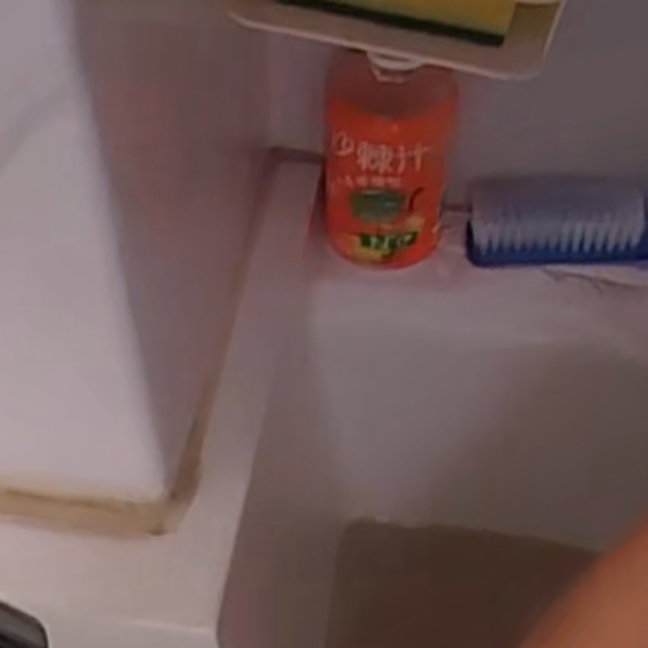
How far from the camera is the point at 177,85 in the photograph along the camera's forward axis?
522 mm

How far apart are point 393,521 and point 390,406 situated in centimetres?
9.4

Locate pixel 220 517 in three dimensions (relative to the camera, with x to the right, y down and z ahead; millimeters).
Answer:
(-43, 81, 424)

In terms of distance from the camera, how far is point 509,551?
0.651 metres

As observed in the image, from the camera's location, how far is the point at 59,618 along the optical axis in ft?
1.305

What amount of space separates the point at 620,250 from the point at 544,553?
21.5 cm

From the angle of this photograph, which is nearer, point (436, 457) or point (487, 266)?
point (487, 266)

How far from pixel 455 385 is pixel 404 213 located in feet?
0.386

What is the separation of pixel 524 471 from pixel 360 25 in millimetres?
315

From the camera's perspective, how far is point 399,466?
0.635m

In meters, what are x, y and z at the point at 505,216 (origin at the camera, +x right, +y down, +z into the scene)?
(0.098, -0.057, 0.549)

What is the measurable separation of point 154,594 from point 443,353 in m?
0.233

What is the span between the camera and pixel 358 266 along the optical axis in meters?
0.555

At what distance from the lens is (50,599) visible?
15.71 inches

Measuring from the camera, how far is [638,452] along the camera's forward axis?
59.0 centimetres

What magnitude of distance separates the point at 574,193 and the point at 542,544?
23.1 cm

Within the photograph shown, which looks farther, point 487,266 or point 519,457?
point 519,457

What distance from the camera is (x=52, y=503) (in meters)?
0.430

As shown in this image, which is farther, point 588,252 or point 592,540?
point 592,540

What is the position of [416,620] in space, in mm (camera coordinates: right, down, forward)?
(57, 182, 619)

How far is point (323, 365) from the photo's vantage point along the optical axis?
59.1 centimetres
